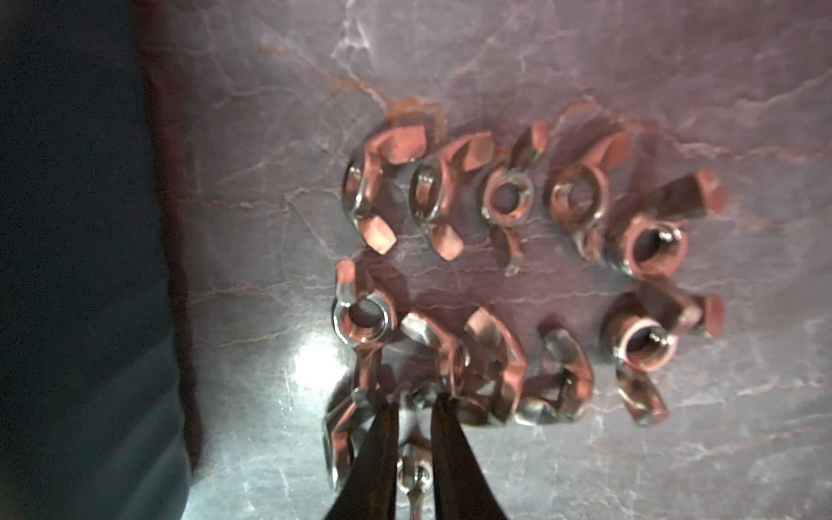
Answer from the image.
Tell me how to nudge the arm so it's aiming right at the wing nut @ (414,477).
0.1 centimeters right, 2.5 centimeters down
